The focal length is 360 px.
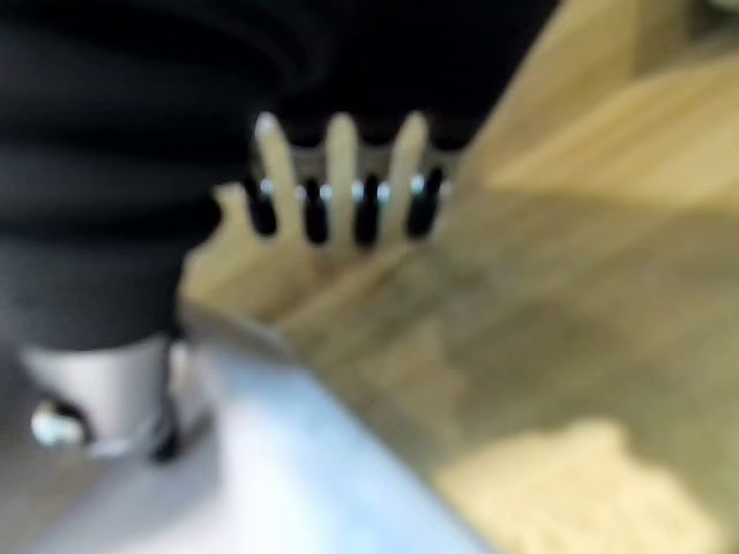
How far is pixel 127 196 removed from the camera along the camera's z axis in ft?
0.220

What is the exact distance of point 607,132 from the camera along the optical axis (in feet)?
0.505

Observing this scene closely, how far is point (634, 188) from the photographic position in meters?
0.145

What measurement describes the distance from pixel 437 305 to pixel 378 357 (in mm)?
33

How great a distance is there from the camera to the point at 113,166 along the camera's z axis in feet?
0.204

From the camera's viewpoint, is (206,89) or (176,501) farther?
(176,501)

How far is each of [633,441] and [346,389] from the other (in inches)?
3.99

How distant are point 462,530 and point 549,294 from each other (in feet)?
0.295

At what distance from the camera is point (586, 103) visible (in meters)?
0.158

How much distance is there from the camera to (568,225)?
0.148 m

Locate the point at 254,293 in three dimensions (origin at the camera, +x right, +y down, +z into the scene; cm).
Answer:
(-4.7, 0.0, 17.7)

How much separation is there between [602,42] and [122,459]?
0.903 feet

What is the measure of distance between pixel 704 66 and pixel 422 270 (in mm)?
146

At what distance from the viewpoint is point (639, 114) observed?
15.2 centimetres

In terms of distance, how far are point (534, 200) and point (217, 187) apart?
0.131m

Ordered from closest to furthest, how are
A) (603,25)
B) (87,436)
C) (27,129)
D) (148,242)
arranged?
(27,129) < (148,242) < (87,436) < (603,25)

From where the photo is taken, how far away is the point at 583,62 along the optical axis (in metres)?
0.162

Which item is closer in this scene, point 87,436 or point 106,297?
point 106,297

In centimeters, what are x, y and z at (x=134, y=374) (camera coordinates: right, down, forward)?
(-6.6, 2.4, 11.1)

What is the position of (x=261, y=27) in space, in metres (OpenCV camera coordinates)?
(-0.015, -0.045, 0.061)

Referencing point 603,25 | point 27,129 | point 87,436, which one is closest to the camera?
point 27,129

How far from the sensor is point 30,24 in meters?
0.047
